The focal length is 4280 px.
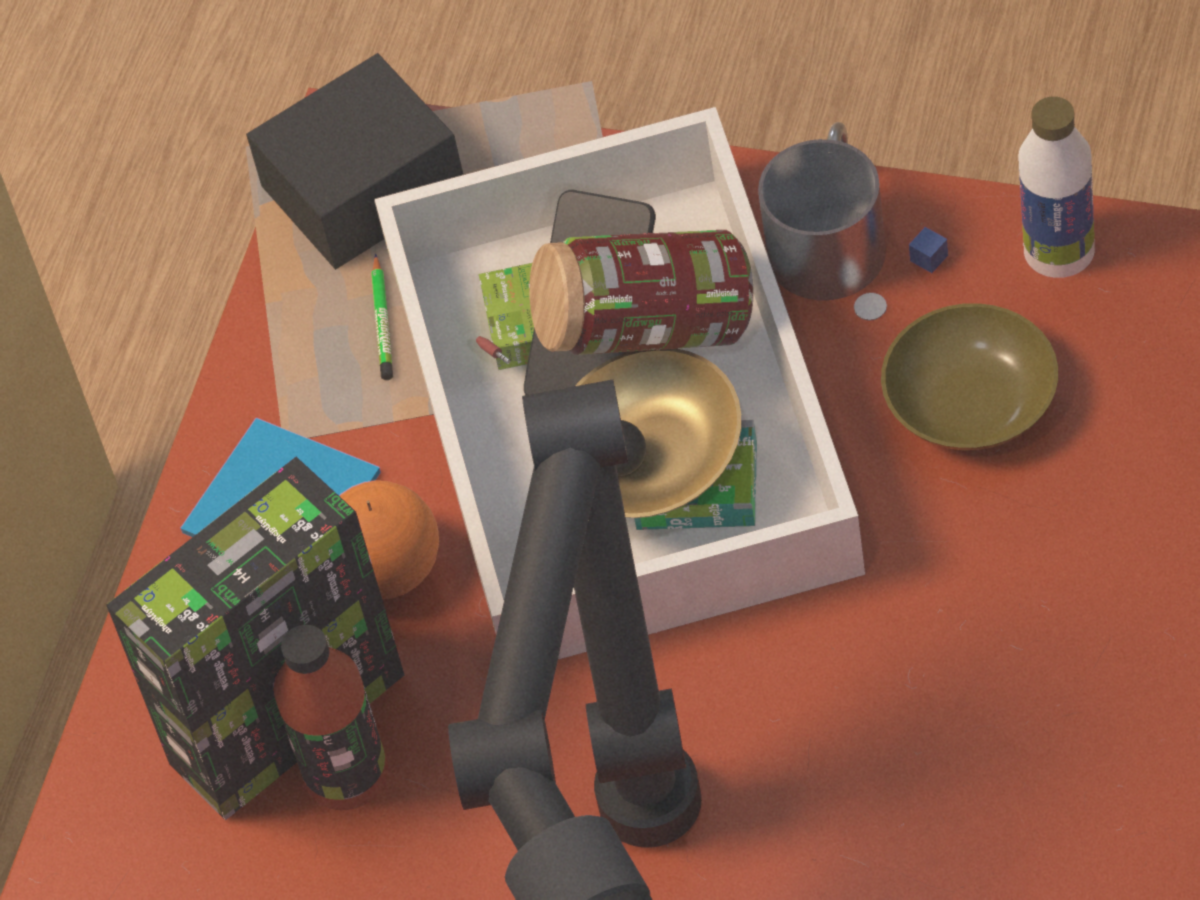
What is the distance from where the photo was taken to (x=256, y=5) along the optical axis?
13.893ft

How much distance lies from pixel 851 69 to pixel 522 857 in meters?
1.668

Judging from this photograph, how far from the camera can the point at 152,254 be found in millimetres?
4072

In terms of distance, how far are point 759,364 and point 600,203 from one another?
16.4cm

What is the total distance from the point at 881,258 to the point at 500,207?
0.284 meters

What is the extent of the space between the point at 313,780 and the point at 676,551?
312 mm

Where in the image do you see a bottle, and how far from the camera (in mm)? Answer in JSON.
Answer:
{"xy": [1056, 192], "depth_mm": 3038}

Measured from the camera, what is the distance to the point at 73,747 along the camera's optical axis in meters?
2.992

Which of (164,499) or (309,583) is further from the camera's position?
(164,499)

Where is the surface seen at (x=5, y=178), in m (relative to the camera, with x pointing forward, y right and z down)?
(4.147, -0.576, -0.263)

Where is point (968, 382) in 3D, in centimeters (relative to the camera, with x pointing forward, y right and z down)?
(307.3, 26.5, -4.9)

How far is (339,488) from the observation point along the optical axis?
308.2cm

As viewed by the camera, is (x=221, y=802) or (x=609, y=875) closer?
(x=609, y=875)

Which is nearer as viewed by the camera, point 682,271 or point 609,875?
point 609,875

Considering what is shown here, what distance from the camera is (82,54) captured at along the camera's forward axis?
13.862 feet

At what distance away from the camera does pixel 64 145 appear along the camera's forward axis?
416.2cm

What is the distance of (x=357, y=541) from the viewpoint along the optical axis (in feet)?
9.335

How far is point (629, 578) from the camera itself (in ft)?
9.003
